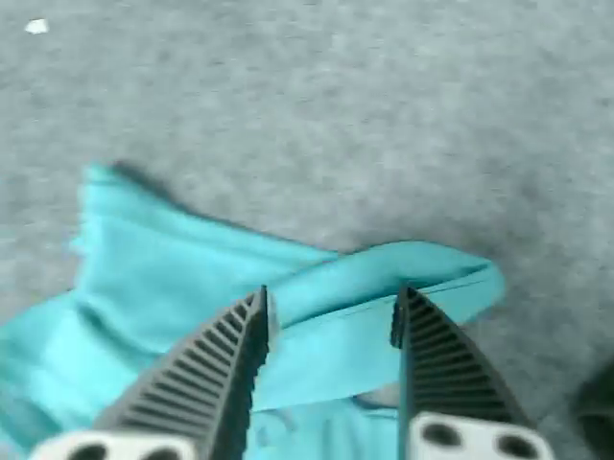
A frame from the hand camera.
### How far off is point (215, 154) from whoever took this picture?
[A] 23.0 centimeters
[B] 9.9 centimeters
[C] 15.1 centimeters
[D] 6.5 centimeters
A

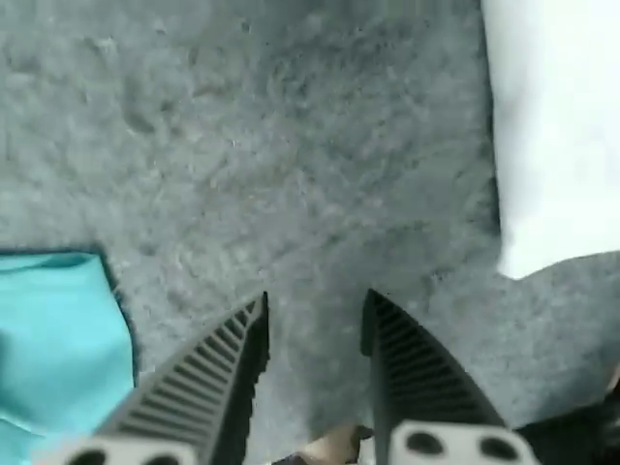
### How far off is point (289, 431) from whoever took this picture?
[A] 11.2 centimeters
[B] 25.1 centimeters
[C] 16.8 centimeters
B

